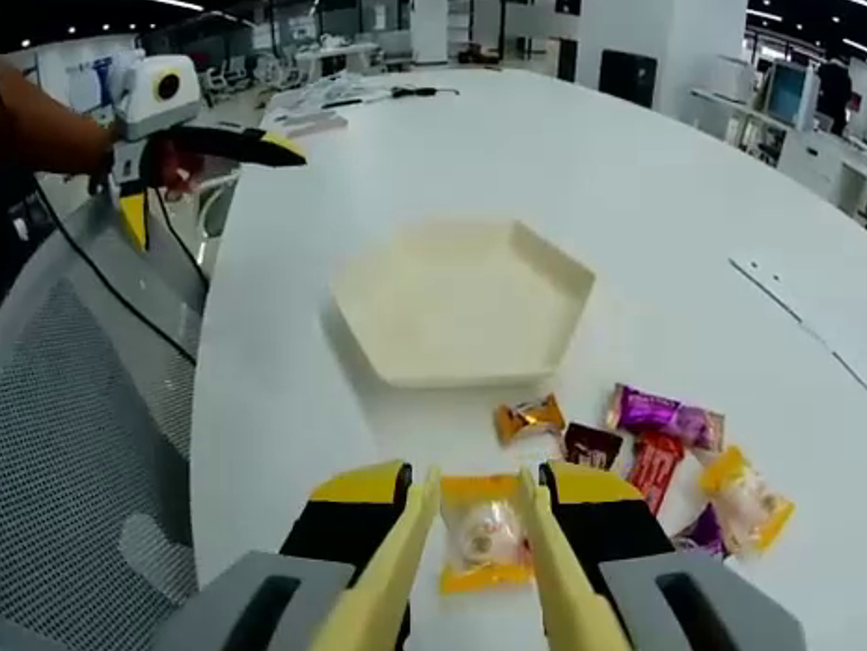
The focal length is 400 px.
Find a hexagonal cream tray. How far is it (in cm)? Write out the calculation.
Pixel: (461, 303)
Edges: (338, 304), (584, 304)
Size in pixels = 584 - 338 = 246 px
Physical size: about 20.1 cm
Depth = focal length * physical size / size in pixels = 400 * 20.1 / 246 = 32.7 cm
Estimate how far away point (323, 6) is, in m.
4.83
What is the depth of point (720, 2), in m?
2.00
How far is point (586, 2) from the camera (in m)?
2.62
